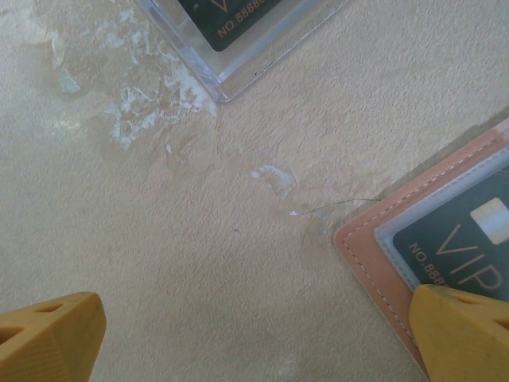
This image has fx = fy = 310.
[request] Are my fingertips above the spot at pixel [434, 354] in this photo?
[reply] Yes
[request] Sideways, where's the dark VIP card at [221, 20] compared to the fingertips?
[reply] 1.0 centimeters left
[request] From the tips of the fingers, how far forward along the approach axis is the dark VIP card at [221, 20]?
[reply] 3.9 centimeters
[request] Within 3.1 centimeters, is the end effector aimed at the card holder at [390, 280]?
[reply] No
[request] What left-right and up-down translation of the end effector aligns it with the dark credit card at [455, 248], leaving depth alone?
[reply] 5.9 centimeters right, then 1.7 centimeters up
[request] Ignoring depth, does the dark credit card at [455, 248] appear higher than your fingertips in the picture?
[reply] Yes
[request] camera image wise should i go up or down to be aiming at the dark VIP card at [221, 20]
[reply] Up
